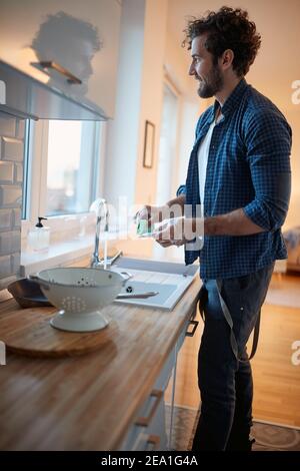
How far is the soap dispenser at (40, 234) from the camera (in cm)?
182.7
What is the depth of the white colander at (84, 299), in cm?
106.7
